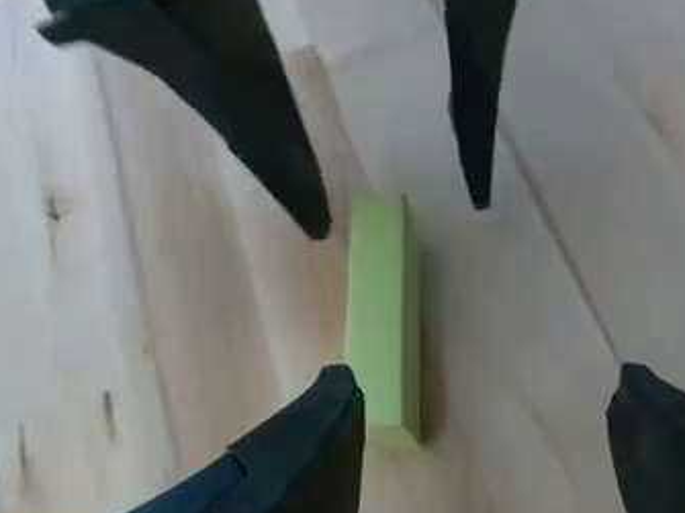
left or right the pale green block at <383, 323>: left
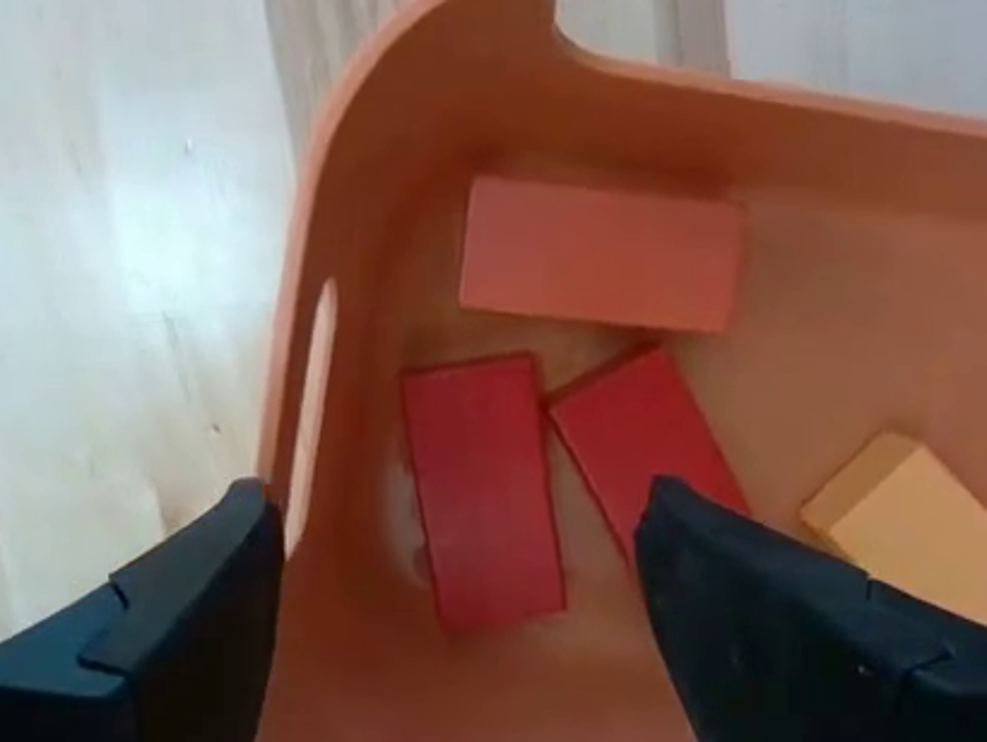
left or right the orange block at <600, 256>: right
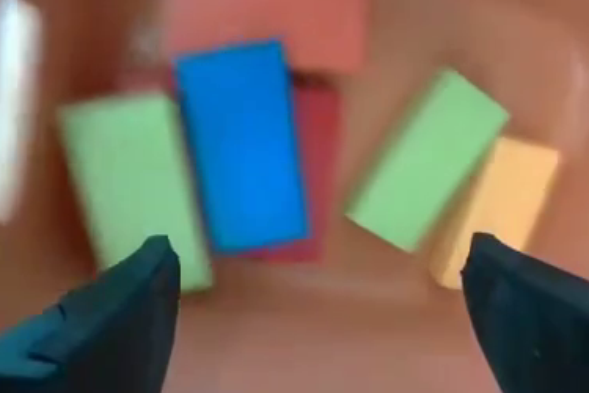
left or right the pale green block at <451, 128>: right
